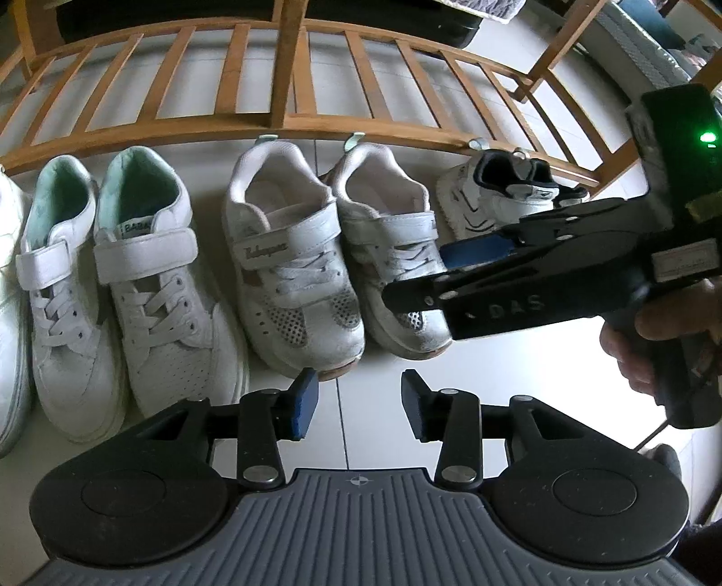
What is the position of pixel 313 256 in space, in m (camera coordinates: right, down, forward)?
(-0.025, -0.023, 0.185)

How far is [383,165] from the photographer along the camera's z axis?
0.217 meters

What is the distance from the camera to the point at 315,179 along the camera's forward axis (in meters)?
0.195

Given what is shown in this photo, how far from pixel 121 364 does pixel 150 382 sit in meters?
0.030

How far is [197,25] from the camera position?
0.273 meters

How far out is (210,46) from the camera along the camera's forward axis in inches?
12.52

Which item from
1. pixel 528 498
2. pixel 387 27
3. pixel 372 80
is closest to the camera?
pixel 528 498

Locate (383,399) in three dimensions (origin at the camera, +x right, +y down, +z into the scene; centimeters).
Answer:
(1.7, 7.1, 23.3)

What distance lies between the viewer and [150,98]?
0.740 feet

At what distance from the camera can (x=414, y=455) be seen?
222 mm

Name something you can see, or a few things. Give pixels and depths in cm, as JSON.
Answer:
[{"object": "slatted bamboo-coloured wooden rack", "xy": [288, 68], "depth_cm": 17.7}, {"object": "broad strap", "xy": [146, 255], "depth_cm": 14.8}]

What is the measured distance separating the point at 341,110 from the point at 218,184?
0.163 meters

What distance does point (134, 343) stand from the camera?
0.519ft

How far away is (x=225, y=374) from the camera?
6.72 inches

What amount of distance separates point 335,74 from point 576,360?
427 mm

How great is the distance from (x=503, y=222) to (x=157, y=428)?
25.5cm

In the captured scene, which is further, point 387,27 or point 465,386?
point 387,27

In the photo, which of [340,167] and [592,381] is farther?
[592,381]
